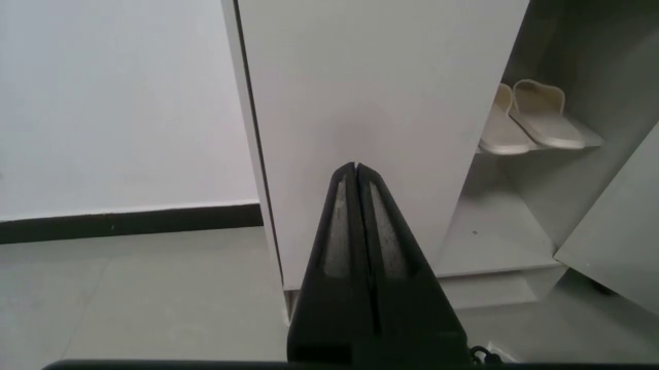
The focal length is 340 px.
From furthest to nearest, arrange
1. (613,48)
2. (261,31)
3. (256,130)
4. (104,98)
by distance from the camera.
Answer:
(104,98) > (613,48) > (256,130) > (261,31)

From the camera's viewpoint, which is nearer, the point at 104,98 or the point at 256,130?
the point at 256,130

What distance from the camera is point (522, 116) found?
47.8 cm

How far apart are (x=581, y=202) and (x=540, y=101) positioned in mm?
167

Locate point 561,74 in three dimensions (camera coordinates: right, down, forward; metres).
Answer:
(0.377, -0.185, 0.541)

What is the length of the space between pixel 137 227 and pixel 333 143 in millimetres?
607

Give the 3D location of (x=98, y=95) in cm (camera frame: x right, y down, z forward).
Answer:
(-37.6, -15.5, 55.1)

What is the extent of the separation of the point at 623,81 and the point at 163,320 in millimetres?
810

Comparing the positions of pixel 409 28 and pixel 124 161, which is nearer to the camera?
pixel 409 28

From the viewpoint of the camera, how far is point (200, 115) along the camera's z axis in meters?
0.593

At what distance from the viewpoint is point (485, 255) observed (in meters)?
0.568

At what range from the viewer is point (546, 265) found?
1.815 feet

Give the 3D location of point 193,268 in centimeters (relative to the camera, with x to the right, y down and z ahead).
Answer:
(-28.1, 16.6, 70.1)

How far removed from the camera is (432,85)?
302 mm

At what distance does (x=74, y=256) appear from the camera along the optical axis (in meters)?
0.722

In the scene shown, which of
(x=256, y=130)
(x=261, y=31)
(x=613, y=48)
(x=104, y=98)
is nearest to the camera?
(x=261, y=31)

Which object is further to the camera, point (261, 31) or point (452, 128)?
point (452, 128)

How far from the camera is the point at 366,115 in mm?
314

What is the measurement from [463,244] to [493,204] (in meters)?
0.129

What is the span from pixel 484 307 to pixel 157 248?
26.92 inches

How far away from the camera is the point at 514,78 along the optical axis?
596mm

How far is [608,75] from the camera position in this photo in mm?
456

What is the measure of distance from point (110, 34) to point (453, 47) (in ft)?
1.593
